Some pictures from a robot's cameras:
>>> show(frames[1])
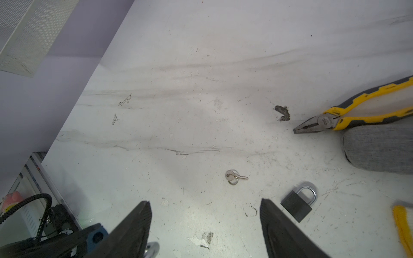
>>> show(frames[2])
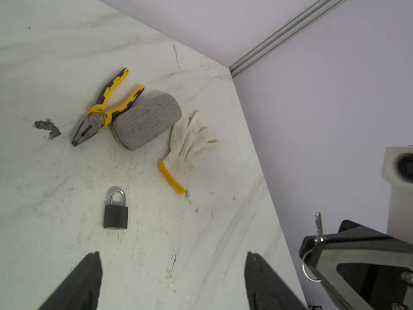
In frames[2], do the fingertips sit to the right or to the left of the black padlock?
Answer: right
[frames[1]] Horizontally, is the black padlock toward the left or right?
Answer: right
